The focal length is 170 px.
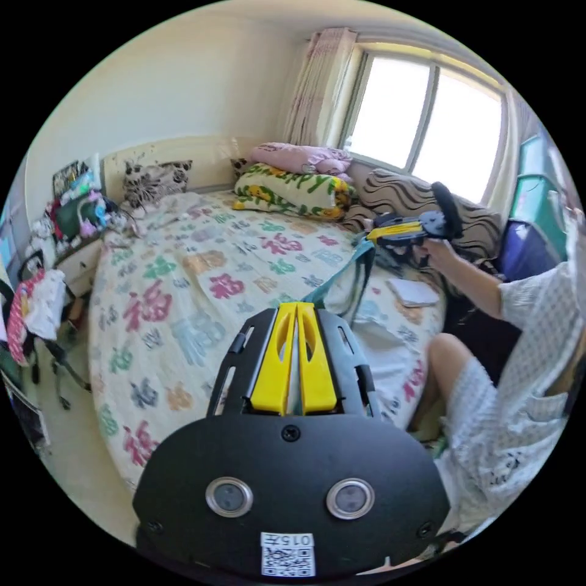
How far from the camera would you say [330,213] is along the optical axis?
4.096 ft

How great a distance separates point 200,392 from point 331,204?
4.289 ft

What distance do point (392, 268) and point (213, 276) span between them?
97.8 cm

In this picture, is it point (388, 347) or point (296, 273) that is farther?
point (296, 273)

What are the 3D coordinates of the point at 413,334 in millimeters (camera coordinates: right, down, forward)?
(498, 149, 617)

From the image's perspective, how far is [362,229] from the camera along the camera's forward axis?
3.982ft

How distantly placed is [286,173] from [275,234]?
672 millimetres

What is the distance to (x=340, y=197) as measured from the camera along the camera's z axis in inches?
49.82

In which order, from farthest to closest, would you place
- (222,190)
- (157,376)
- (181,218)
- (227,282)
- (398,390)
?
(222,190)
(181,218)
(227,282)
(398,390)
(157,376)

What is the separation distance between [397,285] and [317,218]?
84.8 cm

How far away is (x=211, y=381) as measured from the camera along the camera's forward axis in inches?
15.21

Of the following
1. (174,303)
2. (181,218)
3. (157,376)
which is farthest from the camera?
(181,218)

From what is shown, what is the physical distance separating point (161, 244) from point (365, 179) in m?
1.63

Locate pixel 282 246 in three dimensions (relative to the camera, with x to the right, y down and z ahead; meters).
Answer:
(-0.072, -0.281, 0.890)

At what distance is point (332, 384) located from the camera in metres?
0.07

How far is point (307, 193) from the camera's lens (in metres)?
1.12

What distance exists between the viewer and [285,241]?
94.3 centimetres

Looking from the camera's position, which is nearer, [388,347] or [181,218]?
[388,347]

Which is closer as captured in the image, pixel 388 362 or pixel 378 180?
pixel 388 362

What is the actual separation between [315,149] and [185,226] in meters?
1.15

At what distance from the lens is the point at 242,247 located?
32.69 inches

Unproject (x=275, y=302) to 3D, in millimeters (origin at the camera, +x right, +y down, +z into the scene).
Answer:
(-73, 10, 611)

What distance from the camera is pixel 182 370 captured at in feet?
1.27
